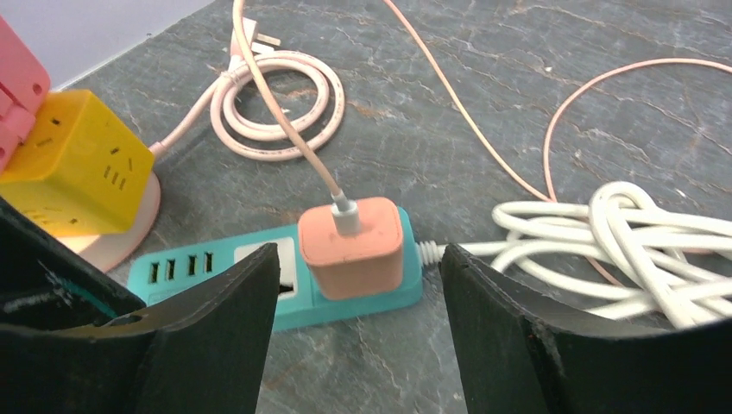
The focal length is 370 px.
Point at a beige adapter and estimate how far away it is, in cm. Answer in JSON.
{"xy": [354, 262], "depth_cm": 14.9}
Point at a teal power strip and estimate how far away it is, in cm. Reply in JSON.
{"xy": [166, 272], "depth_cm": 20.4}
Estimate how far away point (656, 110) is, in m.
0.249
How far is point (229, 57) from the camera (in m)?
0.334
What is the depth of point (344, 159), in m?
0.262
